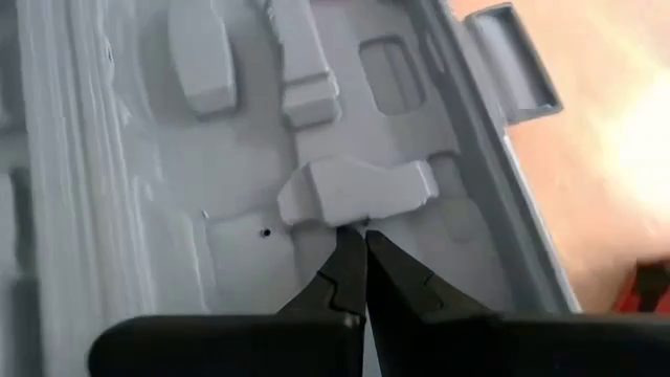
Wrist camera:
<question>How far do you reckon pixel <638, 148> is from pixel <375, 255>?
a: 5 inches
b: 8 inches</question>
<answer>a</answer>
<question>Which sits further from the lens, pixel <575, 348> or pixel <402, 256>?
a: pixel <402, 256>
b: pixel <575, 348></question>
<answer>a</answer>
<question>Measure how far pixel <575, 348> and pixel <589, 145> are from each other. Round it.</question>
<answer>5 inches.</answer>
